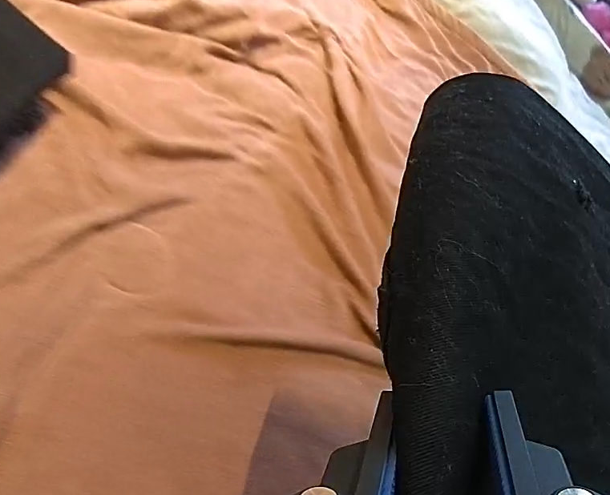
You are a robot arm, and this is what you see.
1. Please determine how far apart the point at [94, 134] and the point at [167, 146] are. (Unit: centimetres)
5.6 cm
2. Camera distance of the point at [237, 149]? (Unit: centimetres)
38.8 cm
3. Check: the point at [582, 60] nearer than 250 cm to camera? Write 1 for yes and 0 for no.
1
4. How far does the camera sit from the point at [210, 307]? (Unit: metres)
0.304 m
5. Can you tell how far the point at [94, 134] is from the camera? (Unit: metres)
0.320 m
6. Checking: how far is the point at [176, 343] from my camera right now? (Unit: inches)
11.1 in
